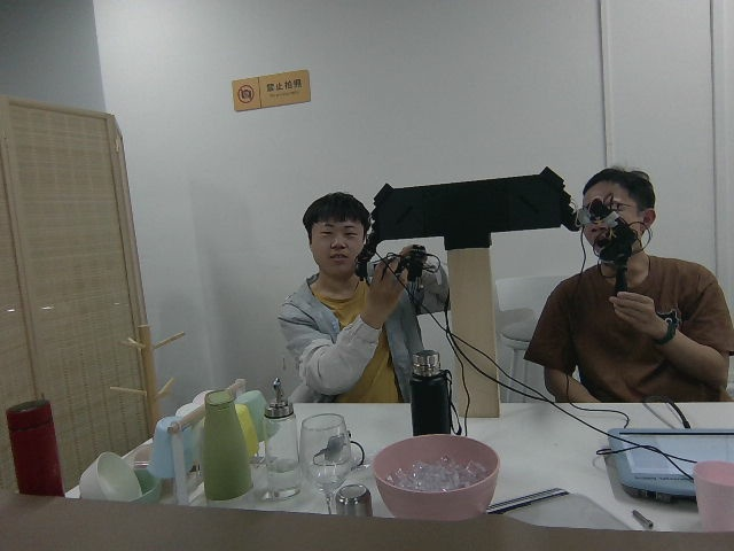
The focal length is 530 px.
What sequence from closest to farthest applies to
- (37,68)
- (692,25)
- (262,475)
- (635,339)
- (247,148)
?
(262,475), (635,339), (692,25), (247,148), (37,68)

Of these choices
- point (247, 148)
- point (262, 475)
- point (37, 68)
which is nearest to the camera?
point (262, 475)

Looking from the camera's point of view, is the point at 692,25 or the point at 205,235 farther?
the point at 205,235

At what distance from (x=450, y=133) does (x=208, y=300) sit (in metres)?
1.49

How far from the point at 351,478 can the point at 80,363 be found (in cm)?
123.7

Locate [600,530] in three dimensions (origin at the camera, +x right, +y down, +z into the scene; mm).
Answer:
(263, 285, 602)

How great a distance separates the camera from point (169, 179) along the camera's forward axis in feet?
9.13

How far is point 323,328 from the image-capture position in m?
1.63

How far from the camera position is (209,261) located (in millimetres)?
2786

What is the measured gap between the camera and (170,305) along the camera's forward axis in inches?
112.32

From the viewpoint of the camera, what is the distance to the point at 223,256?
9.081ft

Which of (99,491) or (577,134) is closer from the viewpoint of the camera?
(99,491)

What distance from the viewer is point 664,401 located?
1415mm

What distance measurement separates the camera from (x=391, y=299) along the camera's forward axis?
1.33 meters

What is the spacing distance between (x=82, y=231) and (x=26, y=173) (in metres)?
0.25

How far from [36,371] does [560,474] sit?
153.3cm

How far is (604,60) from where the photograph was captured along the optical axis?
2.28m

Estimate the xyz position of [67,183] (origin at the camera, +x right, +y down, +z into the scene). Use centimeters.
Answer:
(-99.6, -31.7, 176.5)

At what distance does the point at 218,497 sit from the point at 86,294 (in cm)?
130.2

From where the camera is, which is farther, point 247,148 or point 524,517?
point 247,148

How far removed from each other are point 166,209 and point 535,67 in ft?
6.35

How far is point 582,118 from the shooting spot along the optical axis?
7.688 ft

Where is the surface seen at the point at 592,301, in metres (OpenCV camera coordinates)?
(0.660, 0.067, 1.568)
